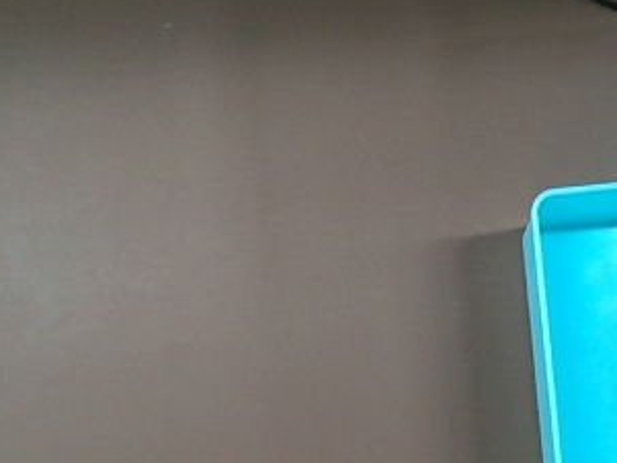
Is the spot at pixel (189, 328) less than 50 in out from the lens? Yep
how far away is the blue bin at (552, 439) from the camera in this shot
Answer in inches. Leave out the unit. 19.3
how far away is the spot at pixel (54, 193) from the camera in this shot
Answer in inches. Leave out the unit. 25.5
